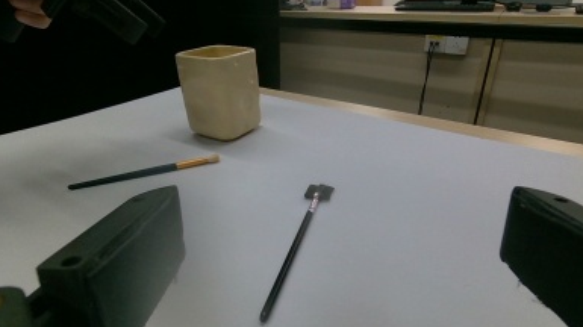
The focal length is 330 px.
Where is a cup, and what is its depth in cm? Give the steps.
Pixel: (217, 67)
Edge pixels: (184, 96), (258, 89)
Span in pixels = sqrt((258 - 184)^2 + (96 - 89)^2) = 74 px
Physical span: about 9.6 cm
Distance = focal length * physical span / span in pixels = 330 * 9.6 / 74 = 42.8 cm
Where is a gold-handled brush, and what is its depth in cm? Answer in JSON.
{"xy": [183, 164], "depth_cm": 38.0}
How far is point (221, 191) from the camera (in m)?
0.34
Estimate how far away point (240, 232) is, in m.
0.28
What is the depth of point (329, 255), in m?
0.25
